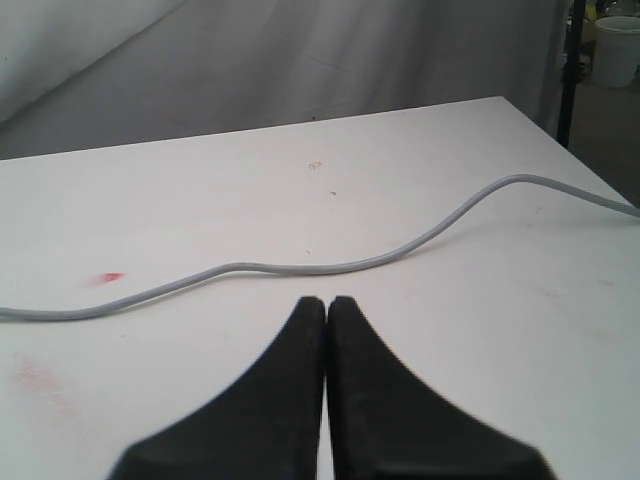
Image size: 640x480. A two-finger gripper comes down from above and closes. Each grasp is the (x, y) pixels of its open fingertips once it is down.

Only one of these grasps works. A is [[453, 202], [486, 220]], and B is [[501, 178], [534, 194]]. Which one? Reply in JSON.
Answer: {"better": "A", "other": "misses"}

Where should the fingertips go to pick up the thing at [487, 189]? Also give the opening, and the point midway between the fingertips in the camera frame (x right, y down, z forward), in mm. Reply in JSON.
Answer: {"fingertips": [[455, 206], [477, 218]], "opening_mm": 27, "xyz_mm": [137, -8, 460]}

